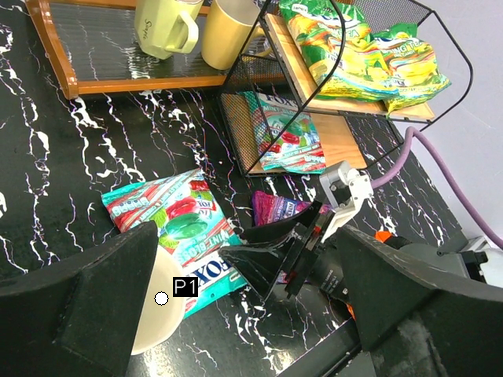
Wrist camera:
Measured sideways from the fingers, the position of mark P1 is 6.9 cm left.
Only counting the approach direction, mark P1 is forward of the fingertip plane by 0.7 cm.
